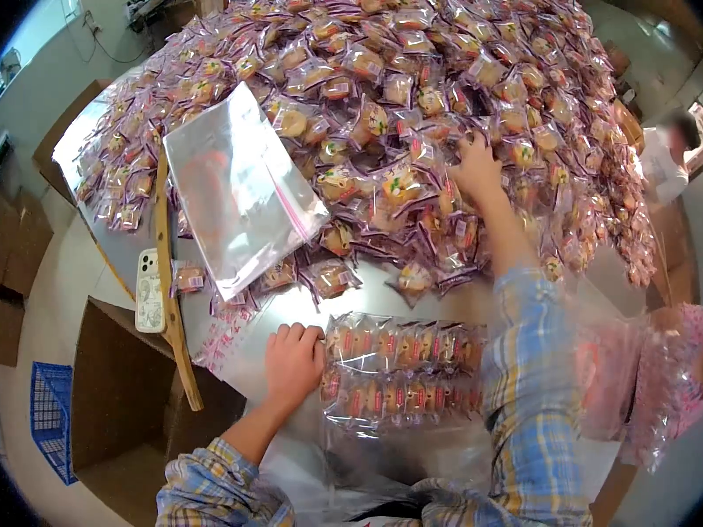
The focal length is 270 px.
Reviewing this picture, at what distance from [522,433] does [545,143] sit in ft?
1.74

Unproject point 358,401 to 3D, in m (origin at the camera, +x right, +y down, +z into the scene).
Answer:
(0.009, 0.204, 0.363)

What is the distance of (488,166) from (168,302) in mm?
623

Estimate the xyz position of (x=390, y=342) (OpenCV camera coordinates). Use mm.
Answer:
(59, 122, 403)

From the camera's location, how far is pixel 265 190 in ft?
1.30

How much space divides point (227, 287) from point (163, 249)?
0.18 metres

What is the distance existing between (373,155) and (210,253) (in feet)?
1.23

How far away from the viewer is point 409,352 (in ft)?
1.33

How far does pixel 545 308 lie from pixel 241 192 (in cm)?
46.0

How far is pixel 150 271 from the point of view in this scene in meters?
0.44

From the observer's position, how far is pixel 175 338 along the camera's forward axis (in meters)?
0.40

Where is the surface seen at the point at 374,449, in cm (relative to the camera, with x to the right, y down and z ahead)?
(3.4, 30.4, 36.5)

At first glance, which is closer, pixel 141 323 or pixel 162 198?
pixel 141 323

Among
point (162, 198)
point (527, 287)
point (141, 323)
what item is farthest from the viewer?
point (162, 198)

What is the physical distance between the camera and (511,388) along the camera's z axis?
213 millimetres

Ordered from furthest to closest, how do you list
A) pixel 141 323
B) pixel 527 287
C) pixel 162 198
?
pixel 162 198 > pixel 141 323 > pixel 527 287

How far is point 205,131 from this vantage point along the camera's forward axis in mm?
450

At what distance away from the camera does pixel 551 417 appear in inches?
6.67

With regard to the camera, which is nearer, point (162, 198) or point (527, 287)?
point (527, 287)

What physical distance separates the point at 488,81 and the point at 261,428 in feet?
2.23

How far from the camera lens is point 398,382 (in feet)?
1.26

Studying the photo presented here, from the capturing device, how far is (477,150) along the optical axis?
412 millimetres

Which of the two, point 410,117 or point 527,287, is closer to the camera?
point 527,287
